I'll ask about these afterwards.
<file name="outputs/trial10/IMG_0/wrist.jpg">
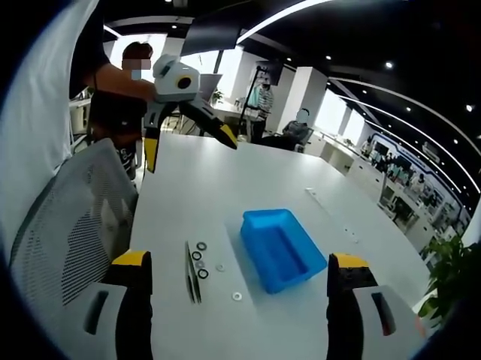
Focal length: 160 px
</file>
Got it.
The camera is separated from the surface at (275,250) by 12.2in.
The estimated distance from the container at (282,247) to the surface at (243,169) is 13.8in.
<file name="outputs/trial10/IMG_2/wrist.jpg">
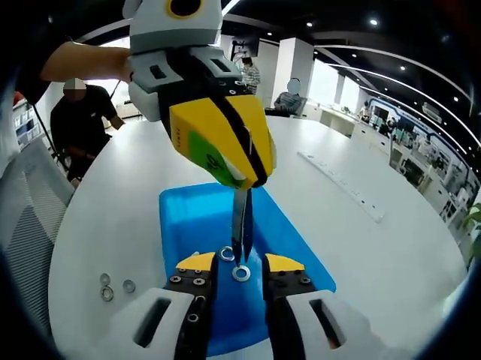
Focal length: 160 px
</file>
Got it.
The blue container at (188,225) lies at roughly 7.5in from the camera.
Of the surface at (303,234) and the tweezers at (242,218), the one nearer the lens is the tweezers at (242,218).
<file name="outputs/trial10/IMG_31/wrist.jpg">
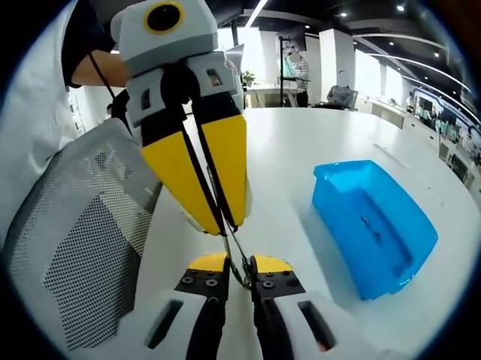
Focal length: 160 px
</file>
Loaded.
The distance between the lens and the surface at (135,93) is 2.6in.
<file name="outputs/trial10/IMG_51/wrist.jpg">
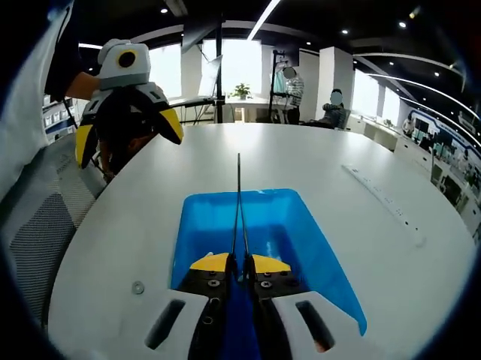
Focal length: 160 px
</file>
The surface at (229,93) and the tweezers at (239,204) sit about 137.1in from each other.
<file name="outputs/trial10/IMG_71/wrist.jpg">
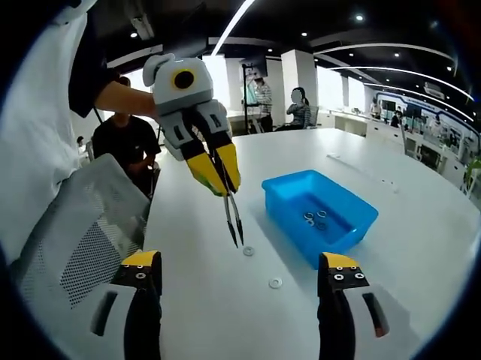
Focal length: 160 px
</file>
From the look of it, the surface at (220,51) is 126.3in from the camera.
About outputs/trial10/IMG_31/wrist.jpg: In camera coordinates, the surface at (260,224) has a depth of 7.2in.
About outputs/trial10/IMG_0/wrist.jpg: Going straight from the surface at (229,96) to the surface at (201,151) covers 151.7in.
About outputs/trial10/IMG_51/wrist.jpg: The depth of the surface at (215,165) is 13.2in.
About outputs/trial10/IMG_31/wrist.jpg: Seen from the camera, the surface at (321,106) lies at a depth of 73.0in.
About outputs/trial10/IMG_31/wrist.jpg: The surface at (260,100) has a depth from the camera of 105.9in.
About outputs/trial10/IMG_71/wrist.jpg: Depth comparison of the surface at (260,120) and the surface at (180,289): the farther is the surface at (260,120).
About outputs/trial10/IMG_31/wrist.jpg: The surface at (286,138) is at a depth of 15.0in.
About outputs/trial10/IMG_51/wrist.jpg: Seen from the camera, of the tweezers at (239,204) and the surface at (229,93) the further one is the surface at (229,93).
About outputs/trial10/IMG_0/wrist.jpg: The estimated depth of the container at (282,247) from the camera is 12.6in.
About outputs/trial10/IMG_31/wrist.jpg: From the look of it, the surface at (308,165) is 10.8in from the camera.
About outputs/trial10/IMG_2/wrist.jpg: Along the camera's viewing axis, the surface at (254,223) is 8.0in out.
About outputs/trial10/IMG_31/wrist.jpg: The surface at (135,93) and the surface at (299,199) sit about 8.5in from each other.
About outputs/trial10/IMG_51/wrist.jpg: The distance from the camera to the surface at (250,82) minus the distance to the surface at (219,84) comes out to 103.0in.
